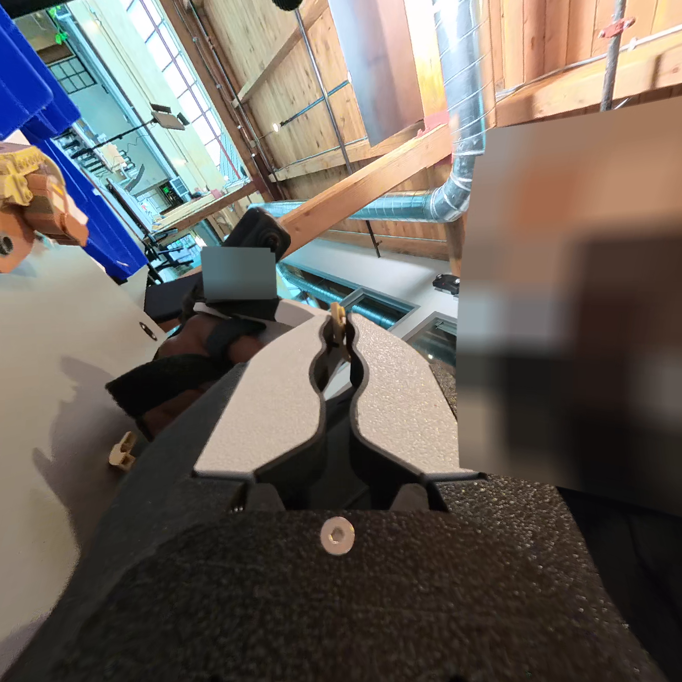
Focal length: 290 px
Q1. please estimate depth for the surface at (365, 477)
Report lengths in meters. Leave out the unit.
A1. 0.07

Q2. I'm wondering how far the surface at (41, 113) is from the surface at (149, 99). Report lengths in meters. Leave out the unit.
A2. 5.99

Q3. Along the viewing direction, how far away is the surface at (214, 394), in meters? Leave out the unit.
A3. 0.08

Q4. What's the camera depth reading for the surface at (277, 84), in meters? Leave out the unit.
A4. 4.07

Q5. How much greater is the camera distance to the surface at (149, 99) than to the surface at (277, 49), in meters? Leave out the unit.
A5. 1.31

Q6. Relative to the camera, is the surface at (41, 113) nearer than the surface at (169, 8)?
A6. Yep.

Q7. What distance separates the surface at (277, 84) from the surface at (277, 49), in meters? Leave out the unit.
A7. 0.87

